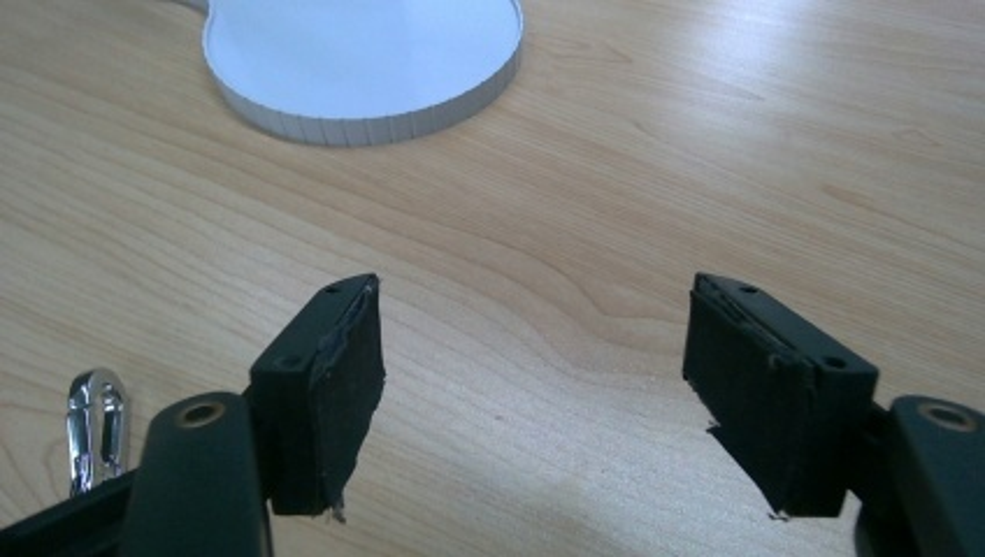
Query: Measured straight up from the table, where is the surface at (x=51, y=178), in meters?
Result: about 0.000 m
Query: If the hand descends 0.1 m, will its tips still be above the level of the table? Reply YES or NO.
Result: NO
